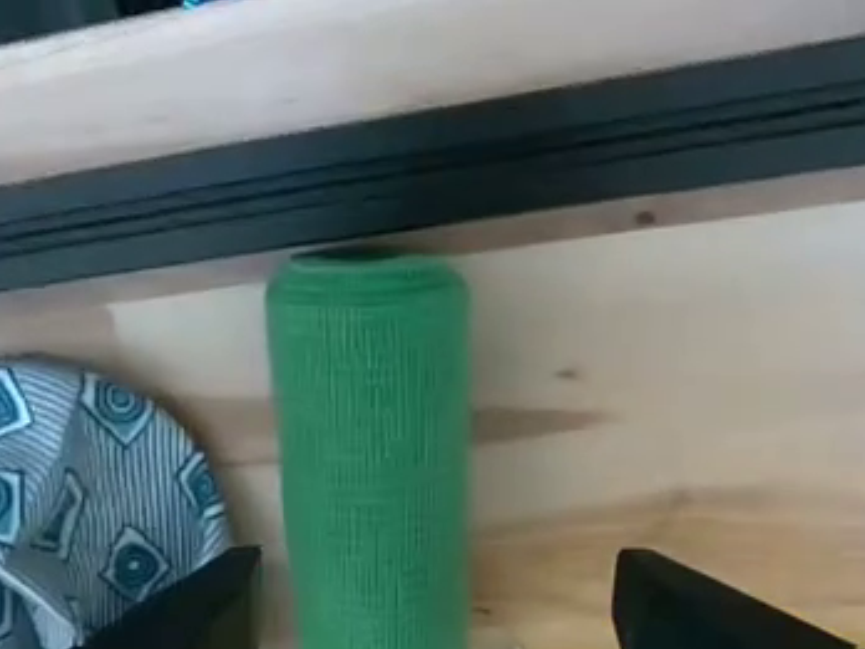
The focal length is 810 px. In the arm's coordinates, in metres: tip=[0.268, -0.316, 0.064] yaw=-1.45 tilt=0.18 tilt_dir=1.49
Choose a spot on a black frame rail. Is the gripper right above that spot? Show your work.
Black frame rail: pixel (438, 165)
Going straight down, the gripper lands at: (463, 462)
Offset right in the image: about -0.008 m
Offset up in the image: about 0.053 m
Image right, in the arm's axes = (cos(yaw), sin(yaw)) = (cos(-1.45), sin(-1.45)) = (0.121, -0.993)
Image up, in the arm's axes = (-sin(yaw), cos(yaw)) = (0.993, 0.121)
Move = offset right * image right + offset up * image up = -0.008 * (0.121, -0.993) + 0.053 * (0.993, 0.121) = (0.052, 0.014) m
Goal = tip + move = (0.268, -0.316) + (0.052, 0.014) = (0.320, -0.302) m
Distance to move = sqrt(0.052^2 + 0.014^2) = 0.054 m
Lined up (within 0.02 m)? 0.054 >= 0.02, so no
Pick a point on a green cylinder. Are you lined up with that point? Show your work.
Green cylinder: pixel (369, 513)
Going straight down, the gripper lands at: (463, 462)
Offset right in the image: about -0.017 m
Offset up in the image: about -0.009 m
Image right, in the arm's axes = (cos(yaw), sin(yaw)) = (cos(-1.45), sin(-1.45)) = (0.121, -0.993)
Image up, in the arm's axes = (-sin(yaw), cos(yaw)) = (0.993, 0.121)
Move = offset right * image right + offset up * image up = -0.017 * (0.121, -0.993) + (-0.009) * (0.993, 0.121) = (-0.011, 0.016) m
Goal = tip + move = (0.268, -0.316) + (-0.011, 0.016) = (0.257, -0.300) m
Distance to move = sqrt((-0.011)^2 + 0.016^2) = 0.019 m
Lined up (within 0.02 m)? 0.019 < 0.02, so yes
